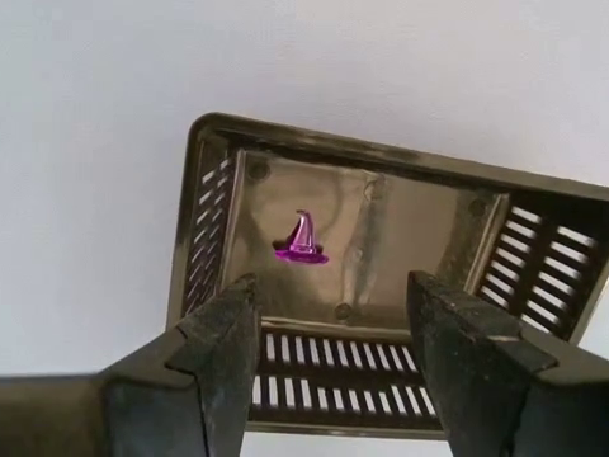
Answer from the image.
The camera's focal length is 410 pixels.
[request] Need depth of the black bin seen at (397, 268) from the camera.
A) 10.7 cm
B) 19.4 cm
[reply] B
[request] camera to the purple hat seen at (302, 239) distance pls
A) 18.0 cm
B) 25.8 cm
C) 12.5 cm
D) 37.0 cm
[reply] A
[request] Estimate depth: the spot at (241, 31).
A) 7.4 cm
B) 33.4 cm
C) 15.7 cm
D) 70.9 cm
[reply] C
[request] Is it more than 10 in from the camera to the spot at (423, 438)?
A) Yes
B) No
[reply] B
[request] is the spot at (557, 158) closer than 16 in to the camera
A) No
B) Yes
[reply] B
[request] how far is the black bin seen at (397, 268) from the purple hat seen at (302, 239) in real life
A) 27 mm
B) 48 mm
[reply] B
